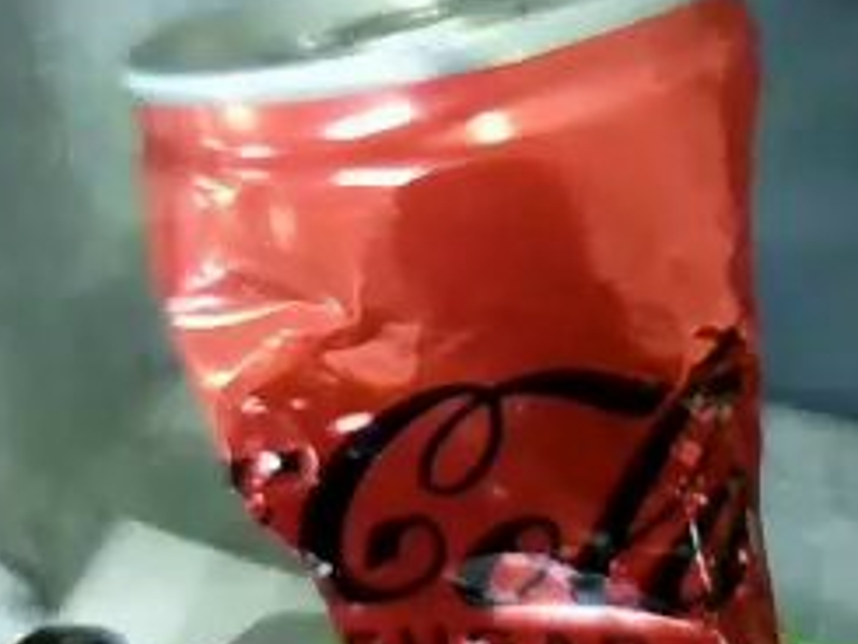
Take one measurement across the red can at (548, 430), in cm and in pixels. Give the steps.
Physical span ~ 4.7 cm
Opposite edges: (231, 469), (759, 405)
Apparent span = sqrt((759 - 231)**2 + (469 - 405)**2) = 532 px
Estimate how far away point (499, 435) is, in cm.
10.3
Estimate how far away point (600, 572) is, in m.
0.106
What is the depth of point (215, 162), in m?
0.101
